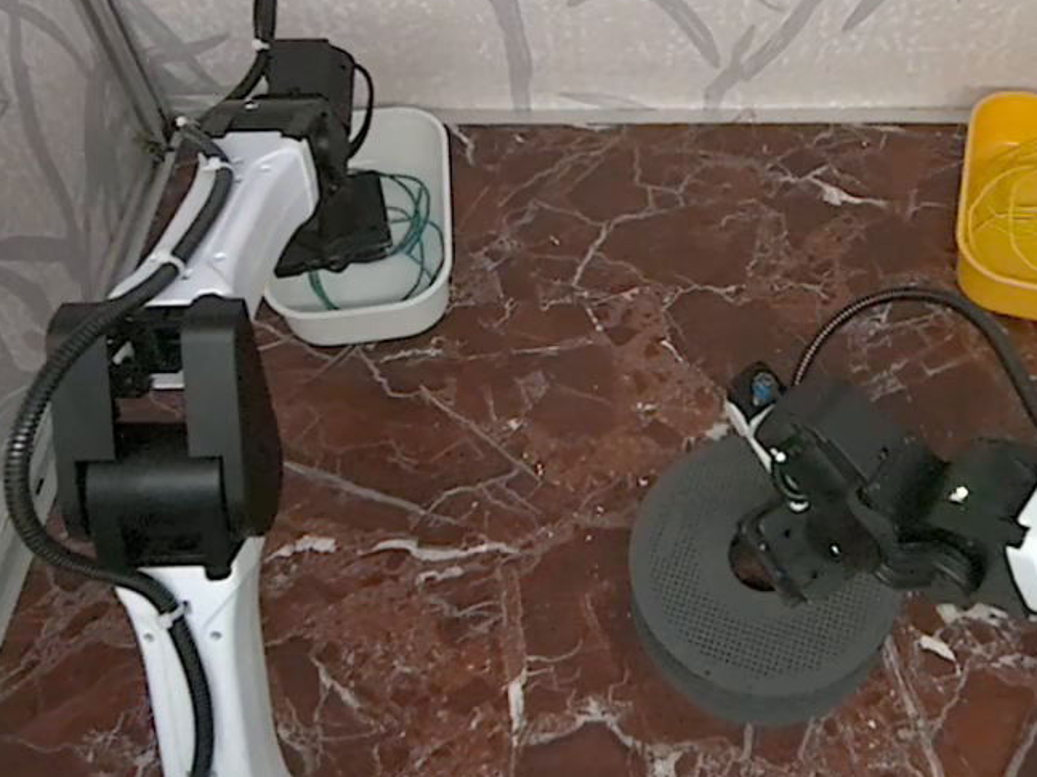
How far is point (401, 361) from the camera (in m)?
1.049
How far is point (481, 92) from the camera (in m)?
1.259
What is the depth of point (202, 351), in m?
0.571
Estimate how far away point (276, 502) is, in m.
0.620
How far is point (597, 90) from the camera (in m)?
1.258
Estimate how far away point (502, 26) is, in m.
1.196
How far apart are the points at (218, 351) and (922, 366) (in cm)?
65.6
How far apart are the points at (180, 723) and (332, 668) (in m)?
0.274
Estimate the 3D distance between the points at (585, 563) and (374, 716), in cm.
18.9
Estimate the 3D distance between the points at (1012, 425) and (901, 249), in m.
0.208
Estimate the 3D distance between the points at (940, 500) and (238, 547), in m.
0.358
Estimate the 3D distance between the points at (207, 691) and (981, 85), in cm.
95.2
